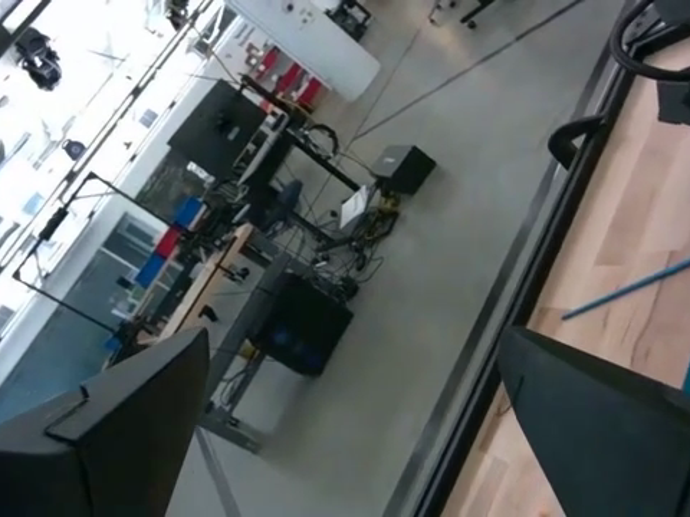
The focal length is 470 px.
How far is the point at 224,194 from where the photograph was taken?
11.250 ft

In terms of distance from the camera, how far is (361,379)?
2492 mm

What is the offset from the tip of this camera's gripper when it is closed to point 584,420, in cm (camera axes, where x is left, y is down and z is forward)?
(-3.8, 0.7, -2.9)

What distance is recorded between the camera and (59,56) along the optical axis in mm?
3783

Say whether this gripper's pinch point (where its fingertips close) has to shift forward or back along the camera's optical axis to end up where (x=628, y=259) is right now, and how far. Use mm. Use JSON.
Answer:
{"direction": "forward", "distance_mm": 376}

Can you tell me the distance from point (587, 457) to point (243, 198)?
3484 millimetres

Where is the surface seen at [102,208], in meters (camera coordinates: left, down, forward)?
(2.152, -0.441, 3.986)

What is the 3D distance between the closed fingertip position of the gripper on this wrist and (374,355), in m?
2.481

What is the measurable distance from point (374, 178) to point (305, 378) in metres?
1.566

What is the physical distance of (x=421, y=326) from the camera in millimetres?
2342

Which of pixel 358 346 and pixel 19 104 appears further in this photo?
pixel 19 104

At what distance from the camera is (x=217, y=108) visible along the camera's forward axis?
322.0cm

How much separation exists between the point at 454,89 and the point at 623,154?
3.574 m

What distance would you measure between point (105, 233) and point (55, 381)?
1.343m

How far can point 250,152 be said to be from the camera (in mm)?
3352

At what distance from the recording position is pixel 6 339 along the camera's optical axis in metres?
3.746

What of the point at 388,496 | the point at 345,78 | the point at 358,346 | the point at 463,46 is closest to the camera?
the point at 388,496

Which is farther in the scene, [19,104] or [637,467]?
[19,104]

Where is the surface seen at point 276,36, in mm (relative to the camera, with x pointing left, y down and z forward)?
(714, -2303, 4792)

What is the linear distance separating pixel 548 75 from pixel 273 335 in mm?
2226

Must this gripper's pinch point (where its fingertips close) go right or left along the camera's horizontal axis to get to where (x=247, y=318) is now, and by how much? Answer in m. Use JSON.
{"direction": "left", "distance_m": 0.615}

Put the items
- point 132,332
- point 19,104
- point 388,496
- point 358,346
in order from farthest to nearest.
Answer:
point 19,104, point 132,332, point 358,346, point 388,496

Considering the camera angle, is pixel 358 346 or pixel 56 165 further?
pixel 56 165

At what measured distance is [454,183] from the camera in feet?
9.685

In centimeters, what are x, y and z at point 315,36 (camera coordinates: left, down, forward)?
(31.7, -233.6, 489.2)

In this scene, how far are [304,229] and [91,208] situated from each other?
1938 millimetres

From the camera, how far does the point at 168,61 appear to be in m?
4.383
